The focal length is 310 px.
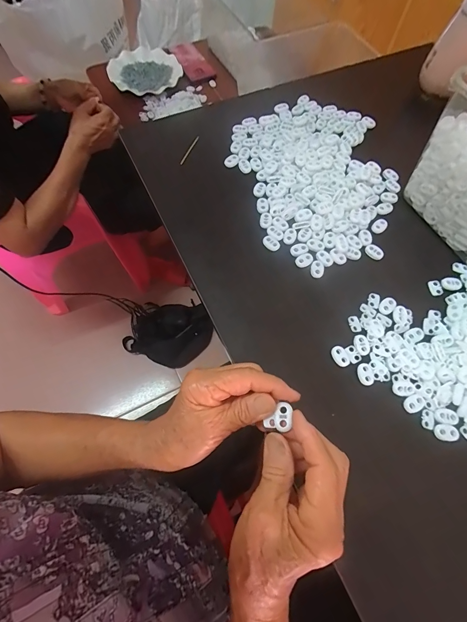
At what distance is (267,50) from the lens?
2.272 feet

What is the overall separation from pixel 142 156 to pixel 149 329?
2.194 ft

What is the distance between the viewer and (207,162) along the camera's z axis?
0.560 meters

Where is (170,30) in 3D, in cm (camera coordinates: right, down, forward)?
(-21.8, -96.9, 106.8)

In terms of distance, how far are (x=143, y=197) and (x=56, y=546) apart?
71.3 cm

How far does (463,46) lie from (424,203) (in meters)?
0.264

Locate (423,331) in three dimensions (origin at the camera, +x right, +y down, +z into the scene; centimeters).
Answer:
(21.0, 2.3, 34.2)

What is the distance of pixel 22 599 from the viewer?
7.38 inches

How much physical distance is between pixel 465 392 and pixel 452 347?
0.047 meters

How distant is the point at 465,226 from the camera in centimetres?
35.9

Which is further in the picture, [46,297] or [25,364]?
[25,364]

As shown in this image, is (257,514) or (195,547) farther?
(195,547)

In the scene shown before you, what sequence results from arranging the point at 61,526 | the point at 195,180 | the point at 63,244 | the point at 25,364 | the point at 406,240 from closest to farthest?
the point at 61,526 → the point at 406,240 → the point at 195,180 → the point at 63,244 → the point at 25,364

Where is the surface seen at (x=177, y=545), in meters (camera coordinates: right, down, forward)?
(-0.054, 0.229, 0.302)

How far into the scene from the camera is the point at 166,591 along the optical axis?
0.266m

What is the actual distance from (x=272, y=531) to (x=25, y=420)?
10.21 inches

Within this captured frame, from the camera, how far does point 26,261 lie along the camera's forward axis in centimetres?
93.2

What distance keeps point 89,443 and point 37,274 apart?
0.905 meters

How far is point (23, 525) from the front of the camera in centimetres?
22.7

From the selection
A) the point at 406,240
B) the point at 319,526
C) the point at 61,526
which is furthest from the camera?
the point at 406,240

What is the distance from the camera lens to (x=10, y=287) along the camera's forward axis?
1.881m

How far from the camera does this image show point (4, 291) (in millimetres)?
1880
